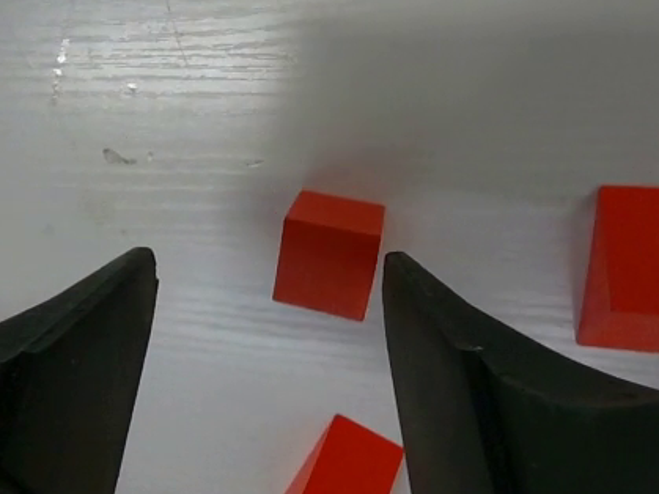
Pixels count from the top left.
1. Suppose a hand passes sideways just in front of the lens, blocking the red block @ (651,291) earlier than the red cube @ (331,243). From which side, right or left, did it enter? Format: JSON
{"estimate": "right"}
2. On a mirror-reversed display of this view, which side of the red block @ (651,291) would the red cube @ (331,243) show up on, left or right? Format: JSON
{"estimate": "right"}
